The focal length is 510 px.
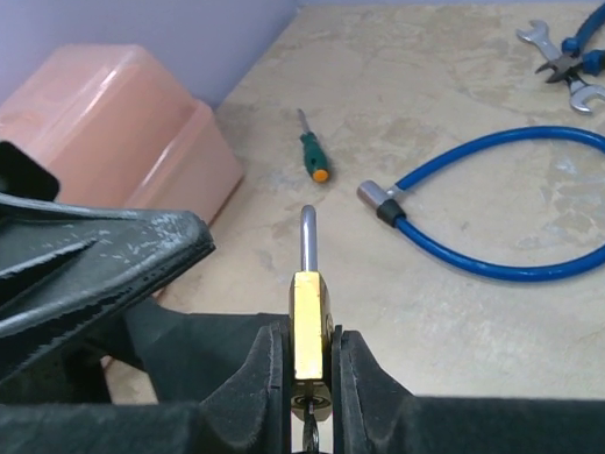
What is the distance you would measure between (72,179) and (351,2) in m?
0.54

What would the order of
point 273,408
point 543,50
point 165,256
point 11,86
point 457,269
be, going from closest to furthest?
point 273,408 → point 165,256 → point 457,269 → point 543,50 → point 11,86

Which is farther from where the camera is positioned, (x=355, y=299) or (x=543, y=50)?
(x=543, y=50)

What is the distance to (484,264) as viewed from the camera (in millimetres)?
428

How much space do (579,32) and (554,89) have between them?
70mm

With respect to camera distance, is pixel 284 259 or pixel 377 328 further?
pixel 284 259

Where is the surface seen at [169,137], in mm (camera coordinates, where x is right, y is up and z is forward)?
(-145, 97, 558)

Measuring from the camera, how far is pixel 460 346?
16.06 inches

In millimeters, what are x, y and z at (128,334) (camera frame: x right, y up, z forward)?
(-85, -53, 248)

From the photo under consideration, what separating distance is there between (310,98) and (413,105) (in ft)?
0.54

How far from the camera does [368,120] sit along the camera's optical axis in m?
0.62

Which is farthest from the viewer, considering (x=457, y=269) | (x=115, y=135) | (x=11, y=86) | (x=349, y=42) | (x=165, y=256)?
(x=349, y=42)

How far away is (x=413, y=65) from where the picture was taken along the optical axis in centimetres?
64.8

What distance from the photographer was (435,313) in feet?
1.43

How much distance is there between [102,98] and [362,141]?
28.8 cm

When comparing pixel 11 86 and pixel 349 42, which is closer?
pixel 11 86

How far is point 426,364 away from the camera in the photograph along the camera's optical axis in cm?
41.2

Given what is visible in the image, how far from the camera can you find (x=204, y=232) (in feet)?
0.49

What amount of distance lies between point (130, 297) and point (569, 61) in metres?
0.52

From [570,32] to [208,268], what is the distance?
49.4 centimetres

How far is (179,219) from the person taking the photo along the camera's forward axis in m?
0.15

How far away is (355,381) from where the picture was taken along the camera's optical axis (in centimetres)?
9.3

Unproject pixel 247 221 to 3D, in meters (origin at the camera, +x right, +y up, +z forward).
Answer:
(-0.067, 0.006, 0.617)
